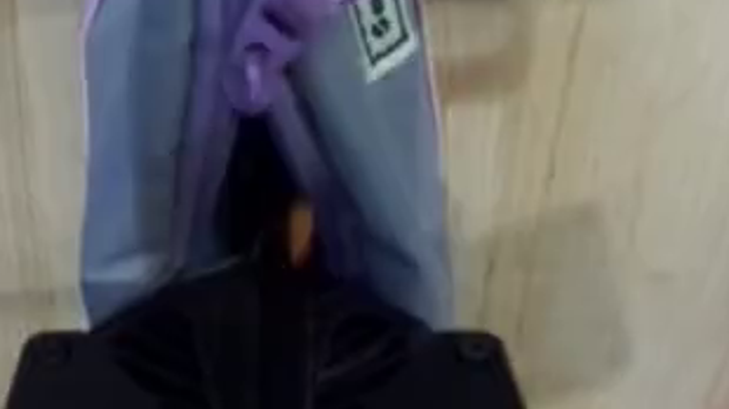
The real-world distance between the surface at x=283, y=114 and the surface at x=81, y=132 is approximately 3.9 inches.
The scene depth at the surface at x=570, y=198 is 10.8 inches.
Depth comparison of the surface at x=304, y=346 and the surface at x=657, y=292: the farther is the surface at x=657, y=292.
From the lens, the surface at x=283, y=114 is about 6.7 inches away.
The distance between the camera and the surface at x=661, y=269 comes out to 11.4 inches.
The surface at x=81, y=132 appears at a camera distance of 9.5 inches.
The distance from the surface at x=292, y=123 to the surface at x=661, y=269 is 6.4 inches.
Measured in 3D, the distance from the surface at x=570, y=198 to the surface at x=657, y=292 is 1.9 inches.
